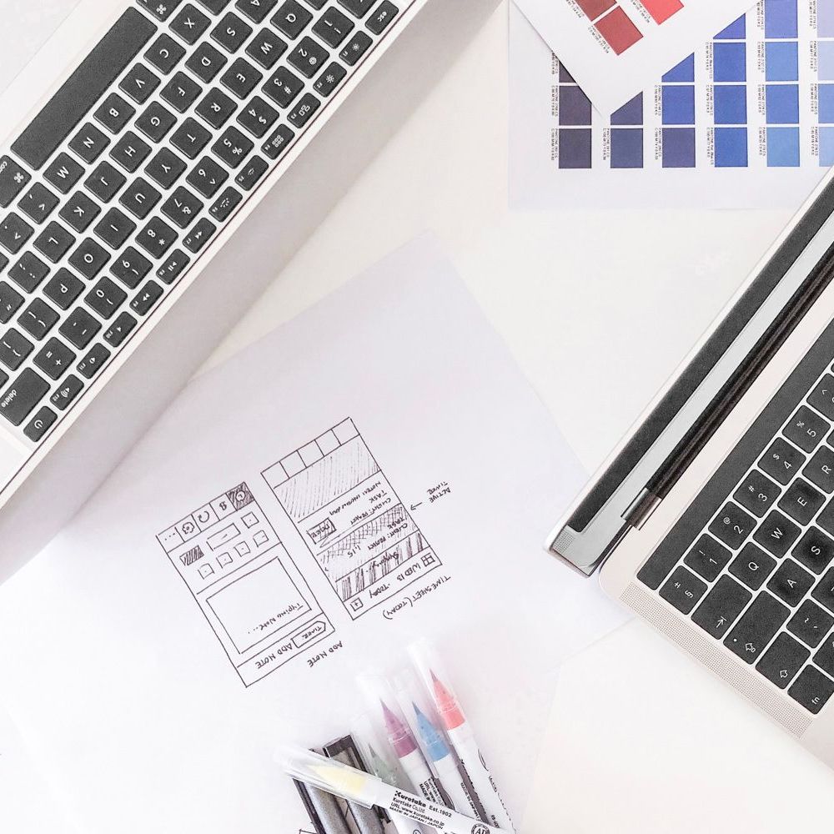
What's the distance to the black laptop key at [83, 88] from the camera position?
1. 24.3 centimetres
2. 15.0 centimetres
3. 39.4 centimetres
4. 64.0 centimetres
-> 4
